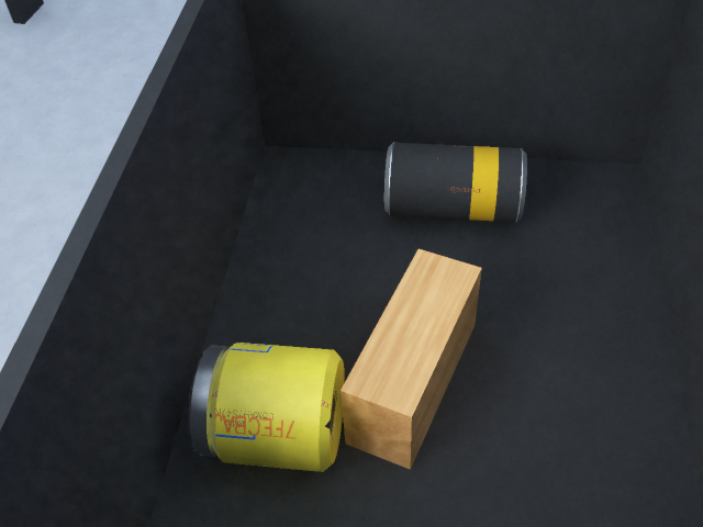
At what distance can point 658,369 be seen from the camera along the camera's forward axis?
614 millimetres

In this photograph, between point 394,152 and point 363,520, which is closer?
point 363,520

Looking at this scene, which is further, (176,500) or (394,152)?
(394,152)

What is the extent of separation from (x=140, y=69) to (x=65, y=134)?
14.16 inches

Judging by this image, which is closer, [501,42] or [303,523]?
[303,523]

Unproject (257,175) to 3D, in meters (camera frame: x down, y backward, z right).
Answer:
(-0.087, -0.785, -0.093)

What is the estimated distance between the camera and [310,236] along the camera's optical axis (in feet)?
2.379

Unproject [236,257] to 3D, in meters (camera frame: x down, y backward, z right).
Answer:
(-0.005, -0.711, -0.103)

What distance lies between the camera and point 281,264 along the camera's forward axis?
70.4 centimetres

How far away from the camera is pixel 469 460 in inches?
22.39

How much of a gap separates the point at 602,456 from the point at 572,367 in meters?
0.077

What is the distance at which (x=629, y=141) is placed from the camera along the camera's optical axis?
75.4 centimetres

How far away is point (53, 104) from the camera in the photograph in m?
2.445

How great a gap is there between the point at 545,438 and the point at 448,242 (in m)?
0.207

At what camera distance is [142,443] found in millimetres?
524

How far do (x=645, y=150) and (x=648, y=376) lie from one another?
251 millimetres

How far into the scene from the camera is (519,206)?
2.249ft
